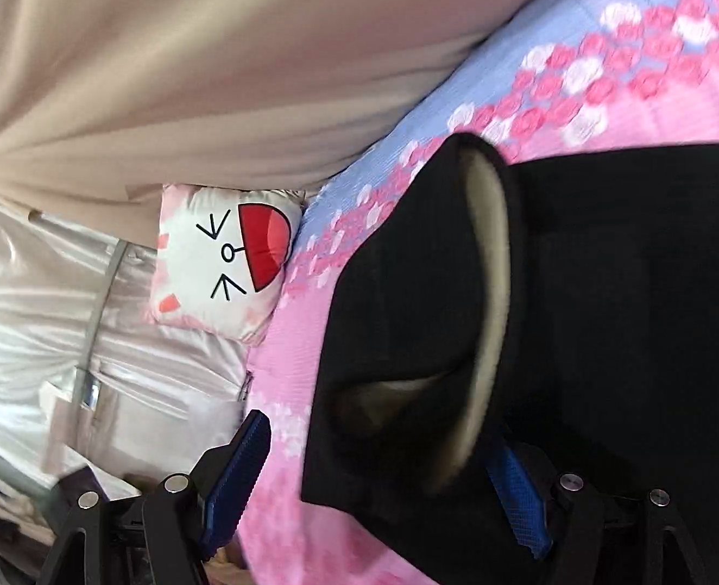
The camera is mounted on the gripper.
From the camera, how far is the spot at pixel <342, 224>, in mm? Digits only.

491

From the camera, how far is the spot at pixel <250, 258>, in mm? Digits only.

684

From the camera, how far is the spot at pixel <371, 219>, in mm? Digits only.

392

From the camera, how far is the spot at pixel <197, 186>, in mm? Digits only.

689

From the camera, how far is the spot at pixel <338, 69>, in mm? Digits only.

308

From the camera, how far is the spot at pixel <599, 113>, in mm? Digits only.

139

